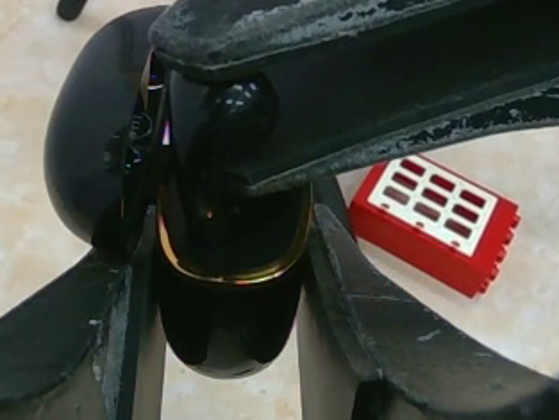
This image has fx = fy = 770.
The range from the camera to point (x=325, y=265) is 4.3 inches.
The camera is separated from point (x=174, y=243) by 4.3 inches.
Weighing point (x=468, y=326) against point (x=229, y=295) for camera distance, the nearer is point (x=229, y=295).
